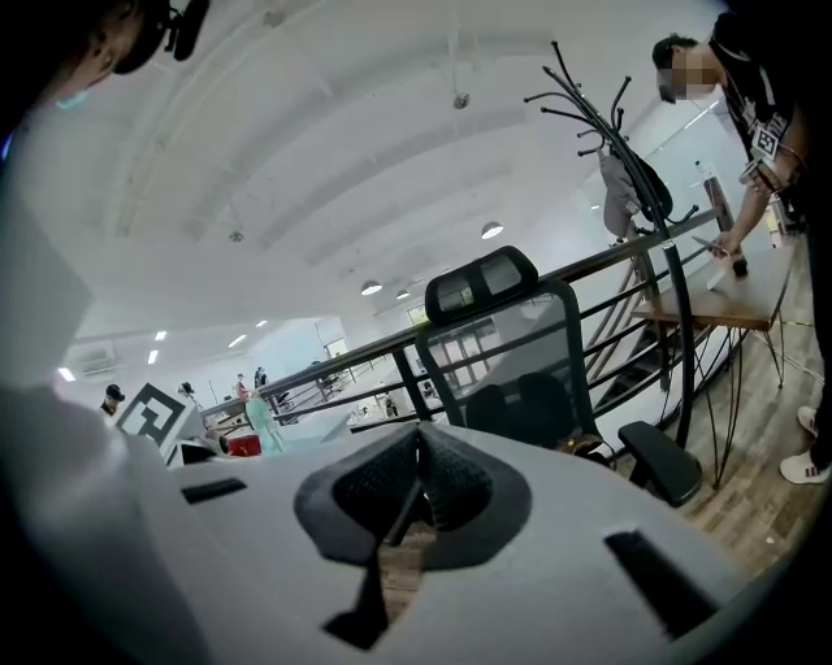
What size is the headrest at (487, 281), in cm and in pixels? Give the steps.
Real size ≈ 34.1 cm
Opposite edges: (425, 308), (530, 263)
Size in the image = √((530 − 425)² + (308 − 263)²) = 114 px
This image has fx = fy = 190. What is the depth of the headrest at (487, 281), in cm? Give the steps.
Depth = focal length × real size ÷ size in the image = 190 × 34.1 ÷ 114 = 56.8 cm
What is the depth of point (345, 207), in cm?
322.0
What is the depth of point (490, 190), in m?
3.487
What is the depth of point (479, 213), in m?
3.901
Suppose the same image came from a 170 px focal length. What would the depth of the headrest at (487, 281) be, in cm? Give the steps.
Depth = focal length × real size ÷ size in the image = 170 × 34.1 ÷ 114 = 50.9 cm
